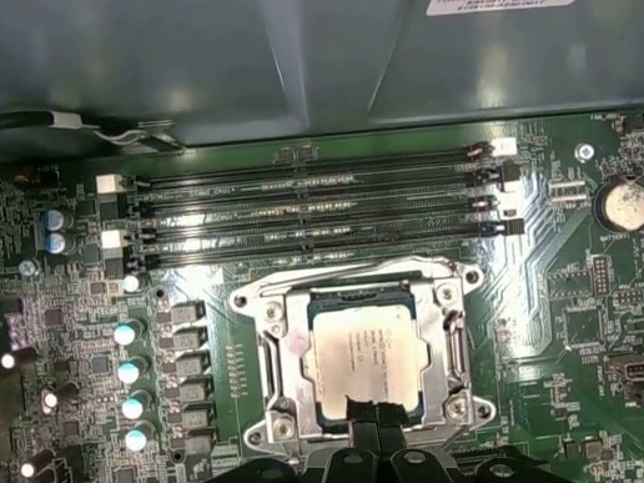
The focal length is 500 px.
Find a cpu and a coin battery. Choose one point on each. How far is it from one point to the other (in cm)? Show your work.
Cpu: pixel (365, 347), depth ≈ 19.5 cm
Coin battery: pixel (625, 204), depth ≈ 20.1 cm
Difference in the image plane ≈ 12.1 cm
Depth difference = 20.1 - 19.5 = 0.6 cm
Distance = sqrt(difference in the image plane^2 + depth difference^2) = sqrt(12.1^2 + 0.6^2) = 12.1 cm
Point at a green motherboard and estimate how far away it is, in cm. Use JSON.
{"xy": [570, 341], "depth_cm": 20.7}
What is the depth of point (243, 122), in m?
0.179
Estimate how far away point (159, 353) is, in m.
0.199
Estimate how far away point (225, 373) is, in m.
0.200
